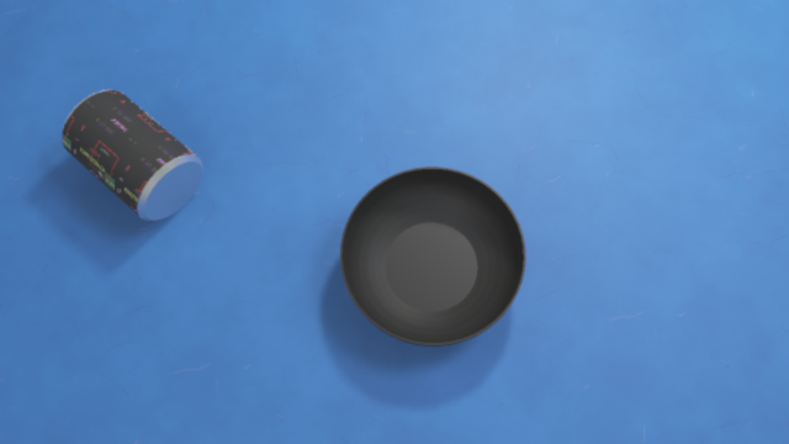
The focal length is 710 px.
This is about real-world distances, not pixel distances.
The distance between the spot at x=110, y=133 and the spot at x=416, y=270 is 29.5 centimetres.
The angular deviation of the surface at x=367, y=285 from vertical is 53°.
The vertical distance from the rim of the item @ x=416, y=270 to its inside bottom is 4.5 centimetres.
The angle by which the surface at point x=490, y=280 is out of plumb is 59°.
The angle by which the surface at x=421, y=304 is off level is 2°.
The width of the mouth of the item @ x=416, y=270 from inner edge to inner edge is 15.5 centimetres.
